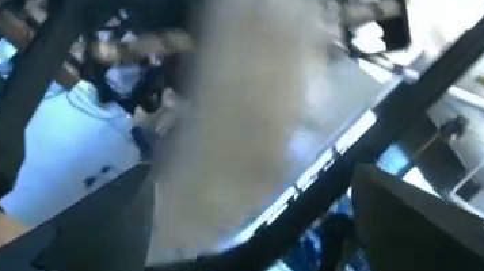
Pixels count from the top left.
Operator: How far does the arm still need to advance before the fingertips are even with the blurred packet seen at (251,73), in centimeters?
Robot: Projected onto the approach axis, the distance from the fingertips to the blurred packet seen at (251,73) comes to 11 centimeters.
